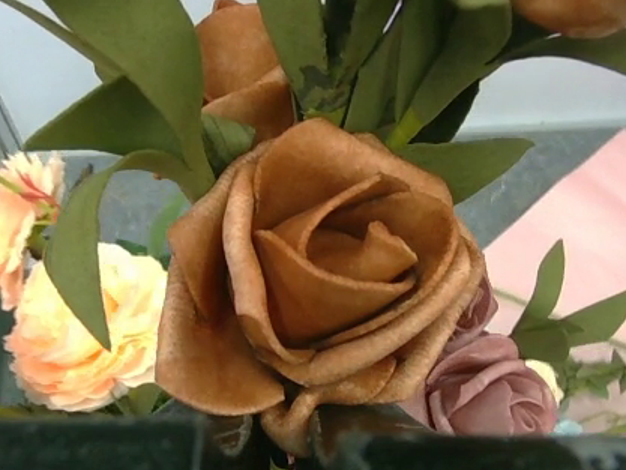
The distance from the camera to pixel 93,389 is 24 centimetres.
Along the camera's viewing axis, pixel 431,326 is 9 centimetres out.
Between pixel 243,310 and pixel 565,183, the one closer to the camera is pixel 243,310.
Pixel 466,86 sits 10 centimetres from the camera.
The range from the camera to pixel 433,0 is 9 centimetres.
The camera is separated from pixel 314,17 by 9 centimetres.
